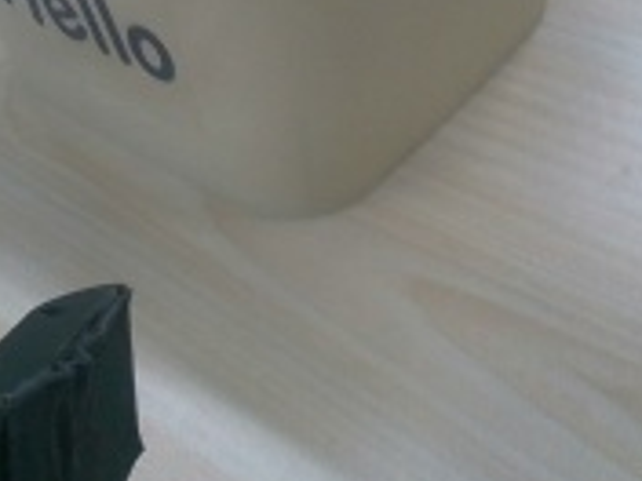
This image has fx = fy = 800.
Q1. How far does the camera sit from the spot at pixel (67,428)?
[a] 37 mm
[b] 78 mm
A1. [b] 78 mm

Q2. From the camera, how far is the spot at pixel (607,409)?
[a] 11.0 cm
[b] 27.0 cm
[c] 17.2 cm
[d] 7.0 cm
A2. [c] 17.2 cm

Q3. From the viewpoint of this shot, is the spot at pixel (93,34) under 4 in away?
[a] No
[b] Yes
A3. [a] No

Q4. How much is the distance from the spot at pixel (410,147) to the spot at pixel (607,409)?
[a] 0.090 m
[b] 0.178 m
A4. [a] 0.090 m

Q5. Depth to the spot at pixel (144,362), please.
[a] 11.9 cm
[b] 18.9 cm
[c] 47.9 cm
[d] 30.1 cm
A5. [b] 18.9 cm

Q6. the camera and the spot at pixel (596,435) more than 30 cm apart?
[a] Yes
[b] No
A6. [b] No

